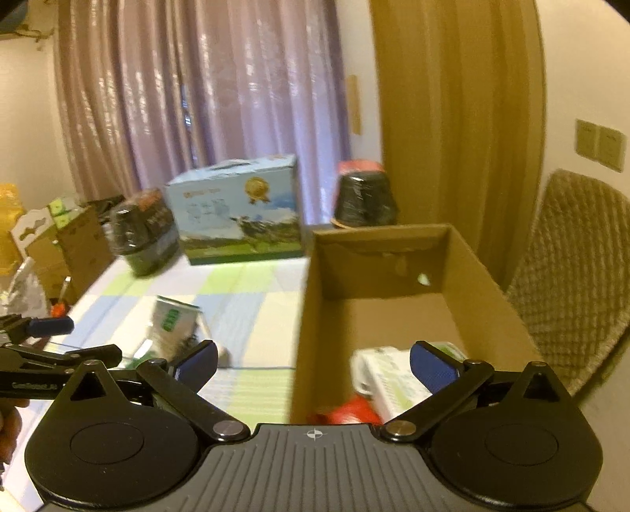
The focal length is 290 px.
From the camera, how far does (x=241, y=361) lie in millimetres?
405

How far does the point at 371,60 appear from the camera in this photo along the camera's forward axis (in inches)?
22.49

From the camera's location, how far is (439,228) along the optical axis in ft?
1.33

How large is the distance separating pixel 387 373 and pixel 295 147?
1345mm

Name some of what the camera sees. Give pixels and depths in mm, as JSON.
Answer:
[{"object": "red packet", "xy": [354, 410], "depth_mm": 258}, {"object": "cardboard box", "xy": [394, 284], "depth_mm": 465}]

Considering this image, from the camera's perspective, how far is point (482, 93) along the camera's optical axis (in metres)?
0.55

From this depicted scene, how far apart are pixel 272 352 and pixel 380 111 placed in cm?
56.8

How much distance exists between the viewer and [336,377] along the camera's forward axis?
0.36 m

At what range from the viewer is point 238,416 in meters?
0.33

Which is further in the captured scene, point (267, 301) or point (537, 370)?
point (267, 301)

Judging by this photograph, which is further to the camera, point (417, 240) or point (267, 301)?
point (267, 301)

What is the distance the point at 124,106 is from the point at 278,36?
0.94 m

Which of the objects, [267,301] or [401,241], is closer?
[401,241]

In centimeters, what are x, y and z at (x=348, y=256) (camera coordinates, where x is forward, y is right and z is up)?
(44.3, 5.4, 2.3)

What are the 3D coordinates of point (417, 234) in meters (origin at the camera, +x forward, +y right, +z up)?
(0.414, 0.155, 0.055)

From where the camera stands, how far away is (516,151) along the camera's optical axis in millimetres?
620

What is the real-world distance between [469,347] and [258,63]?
1.48 meters

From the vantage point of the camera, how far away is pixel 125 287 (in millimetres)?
603
